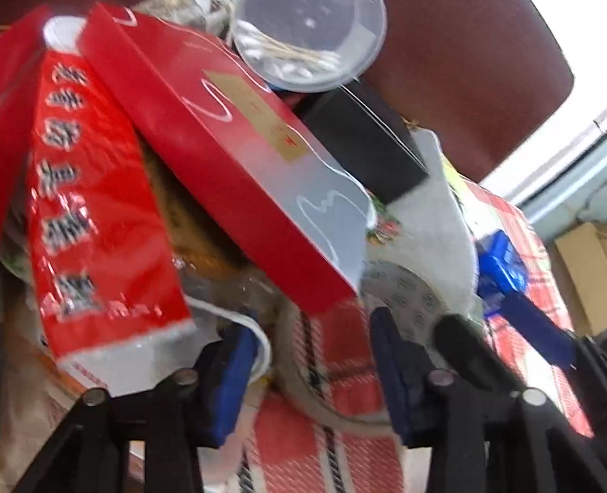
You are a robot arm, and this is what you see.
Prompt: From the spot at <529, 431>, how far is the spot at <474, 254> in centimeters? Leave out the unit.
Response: 14.2

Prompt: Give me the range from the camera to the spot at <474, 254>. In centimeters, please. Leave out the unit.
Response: 17.9

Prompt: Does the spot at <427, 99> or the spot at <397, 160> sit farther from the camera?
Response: spot at <427, 99>

